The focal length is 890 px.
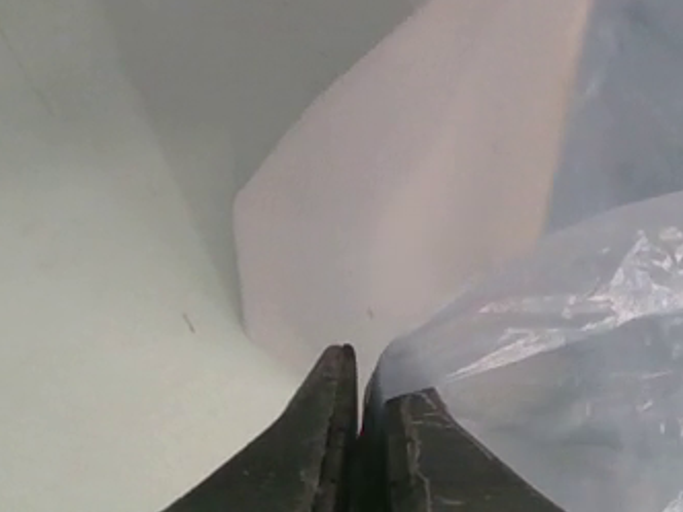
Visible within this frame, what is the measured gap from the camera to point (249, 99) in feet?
1.40

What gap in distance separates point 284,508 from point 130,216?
0.34 meters

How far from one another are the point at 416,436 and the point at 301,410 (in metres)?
0.02

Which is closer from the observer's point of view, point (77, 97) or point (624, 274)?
point (624, 274)

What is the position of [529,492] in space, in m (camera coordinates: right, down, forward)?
(0.018, 0.023, 0.083)

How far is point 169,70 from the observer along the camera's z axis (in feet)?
1.35

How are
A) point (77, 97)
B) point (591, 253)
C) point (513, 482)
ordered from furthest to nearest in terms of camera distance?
point (77, 97) → point (591, 253) → point (513, 482)

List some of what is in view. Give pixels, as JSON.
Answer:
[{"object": "white bin", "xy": [426, 173]}]

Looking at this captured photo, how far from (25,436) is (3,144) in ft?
0.41

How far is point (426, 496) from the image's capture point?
8.2 centimetres

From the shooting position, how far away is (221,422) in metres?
0.42

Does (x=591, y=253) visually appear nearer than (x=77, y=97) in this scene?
Yes

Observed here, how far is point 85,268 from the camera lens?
0.40 metres

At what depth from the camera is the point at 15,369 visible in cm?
38.3

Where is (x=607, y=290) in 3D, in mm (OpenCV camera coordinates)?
(45, 6, 147)

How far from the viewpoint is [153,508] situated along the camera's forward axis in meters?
0.41

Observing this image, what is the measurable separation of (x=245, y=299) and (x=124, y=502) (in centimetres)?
10.6

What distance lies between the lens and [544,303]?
14.2 cm
